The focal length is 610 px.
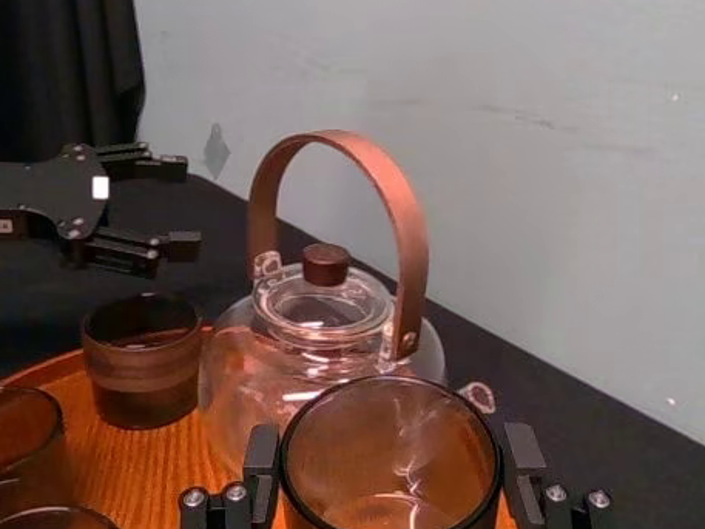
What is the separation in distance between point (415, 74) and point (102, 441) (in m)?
0.383

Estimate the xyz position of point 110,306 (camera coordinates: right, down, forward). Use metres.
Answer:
(-0.155, 0.027, 0.392)

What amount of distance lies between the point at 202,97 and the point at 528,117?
550mm

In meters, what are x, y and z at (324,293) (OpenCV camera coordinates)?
(-0.015, 0.016, 0.336)

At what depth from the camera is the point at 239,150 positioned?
81.1cm

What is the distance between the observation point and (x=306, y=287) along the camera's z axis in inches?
13.37

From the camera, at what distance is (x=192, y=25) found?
33.28 inches

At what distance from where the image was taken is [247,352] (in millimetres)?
325

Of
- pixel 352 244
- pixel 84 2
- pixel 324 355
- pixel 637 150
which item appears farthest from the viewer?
pixel 84 2

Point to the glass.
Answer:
(391, 463)

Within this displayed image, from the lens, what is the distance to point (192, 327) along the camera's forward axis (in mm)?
374

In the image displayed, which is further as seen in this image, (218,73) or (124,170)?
(218,73)

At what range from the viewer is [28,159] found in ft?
3.426

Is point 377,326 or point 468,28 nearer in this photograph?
point 377,326

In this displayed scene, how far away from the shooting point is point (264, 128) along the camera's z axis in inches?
29.56

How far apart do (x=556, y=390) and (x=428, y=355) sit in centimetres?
16.0

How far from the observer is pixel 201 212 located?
752mm

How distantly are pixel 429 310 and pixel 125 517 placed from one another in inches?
12.31
